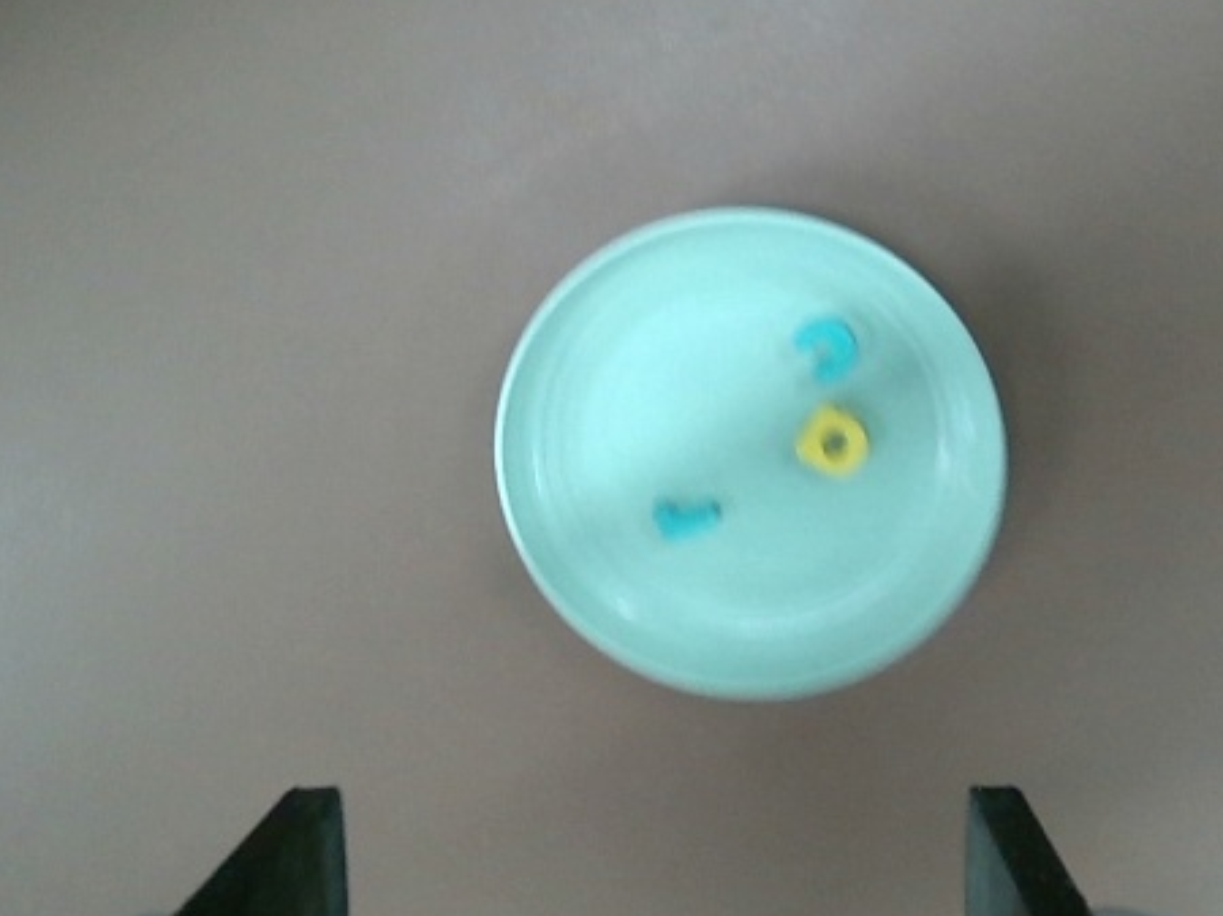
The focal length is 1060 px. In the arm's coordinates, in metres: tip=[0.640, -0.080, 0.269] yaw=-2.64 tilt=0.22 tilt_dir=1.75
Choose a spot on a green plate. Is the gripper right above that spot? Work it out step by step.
Green plate: pixel (621, 360)
Where the gripper would land: (745, 372)
Gap right in the picture ≈ -0.049 m
Gap up in the picture ≈ 0.005 m
Picture right, in the arm's axes = (cos(yaw), sin(yaw)) = (cos(-2.64), sin(-2.64)) = (-0.877, -0.481)
Picture up, in the arm's axes = (-sin(yaw), cos(yaw)) = (0.481, -0.877)
Move = gap right · picture right + gap up · picture up = -0.049 · (-0.877, -0.481) + 0.005 · (0.481, -0.877) = (0.045, 0.019) m
Goal = tip + move = (0.640, -0.080) + (0.045, 0.019) = (0.685, -0.061) m
Length of the move = √(0.045² + 0.019²) = 0.049 m
Lined up (within 0.02 m)? 0.049 ≥ 0.02, so no
